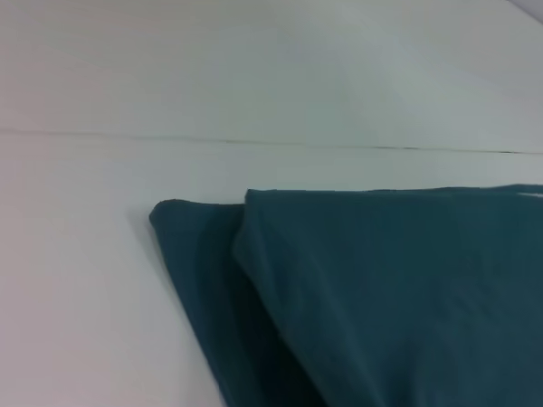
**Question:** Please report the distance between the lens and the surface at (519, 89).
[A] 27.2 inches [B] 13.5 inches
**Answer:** A

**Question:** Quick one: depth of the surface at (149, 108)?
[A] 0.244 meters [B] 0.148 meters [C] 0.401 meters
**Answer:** C

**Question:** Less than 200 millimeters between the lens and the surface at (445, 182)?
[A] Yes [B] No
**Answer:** B

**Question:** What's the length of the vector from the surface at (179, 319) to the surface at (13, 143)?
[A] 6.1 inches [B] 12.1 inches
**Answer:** A

